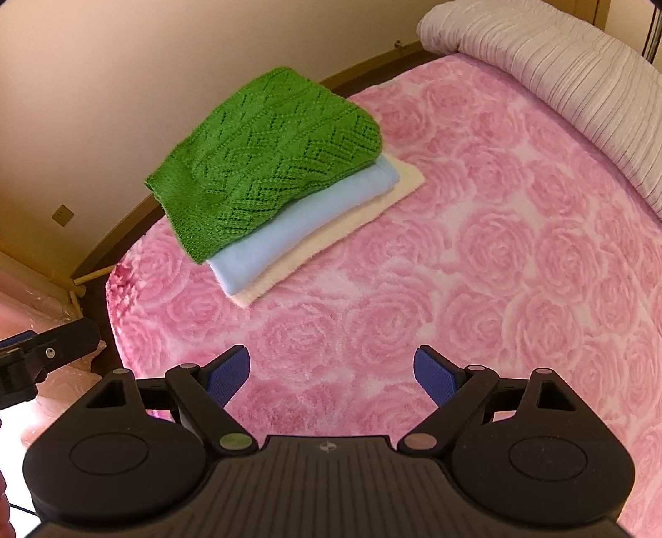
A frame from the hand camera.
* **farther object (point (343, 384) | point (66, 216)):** point (66, 216)
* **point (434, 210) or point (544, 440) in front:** point (544, 440)
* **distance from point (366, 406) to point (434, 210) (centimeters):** 29.9
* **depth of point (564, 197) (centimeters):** 42.5
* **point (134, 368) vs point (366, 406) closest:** point (366, 406)
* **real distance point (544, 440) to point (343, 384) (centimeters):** 33.3
